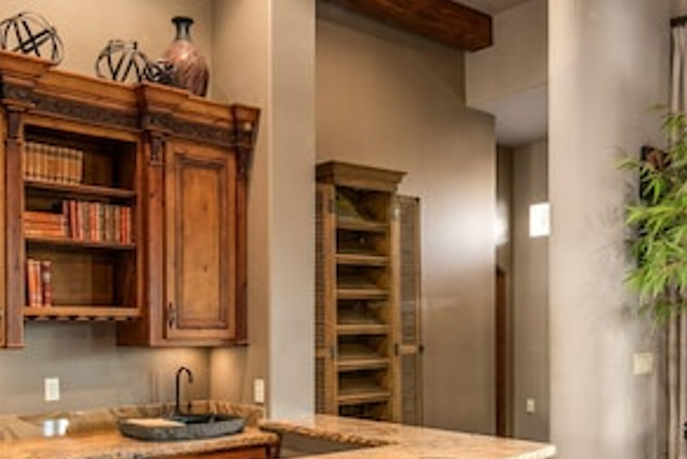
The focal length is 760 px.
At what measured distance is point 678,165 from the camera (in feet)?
14.7

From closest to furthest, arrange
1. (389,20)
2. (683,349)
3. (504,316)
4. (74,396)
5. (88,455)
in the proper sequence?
1. (88,455)
2. (74,396)
3. (683,349)
4. (389,20)
5. (504,316)

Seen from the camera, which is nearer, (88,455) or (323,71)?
(88,455)

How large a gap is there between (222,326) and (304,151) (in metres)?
1.07

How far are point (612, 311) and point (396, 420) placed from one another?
4.91 feet

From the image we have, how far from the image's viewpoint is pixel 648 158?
484 centimetres

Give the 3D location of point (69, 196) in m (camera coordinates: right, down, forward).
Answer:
(-1.39, -0.16, 3.78)

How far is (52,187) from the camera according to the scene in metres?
3.60

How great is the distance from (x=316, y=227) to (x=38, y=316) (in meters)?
1.82

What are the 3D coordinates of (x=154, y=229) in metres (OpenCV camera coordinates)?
(-0.96, 0.01, 3.79)

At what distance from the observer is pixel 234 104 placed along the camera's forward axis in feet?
13.8

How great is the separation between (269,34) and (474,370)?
319 centimetres

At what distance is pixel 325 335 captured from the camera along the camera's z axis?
15.3 ft

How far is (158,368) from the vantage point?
4.12 metres

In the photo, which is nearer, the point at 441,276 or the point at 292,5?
the point at 292,5

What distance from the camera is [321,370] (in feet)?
15.2

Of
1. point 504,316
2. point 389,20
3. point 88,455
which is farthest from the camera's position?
point 504,316

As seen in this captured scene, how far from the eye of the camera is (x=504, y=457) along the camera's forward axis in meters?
2.68

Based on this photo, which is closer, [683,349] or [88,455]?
[88,455]

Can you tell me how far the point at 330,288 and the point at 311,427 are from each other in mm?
1206

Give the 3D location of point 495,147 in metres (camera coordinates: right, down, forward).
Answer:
(1.27, -0.67, 6.83)

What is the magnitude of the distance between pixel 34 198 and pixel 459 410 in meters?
3.66

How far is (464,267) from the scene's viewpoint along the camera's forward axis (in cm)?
613
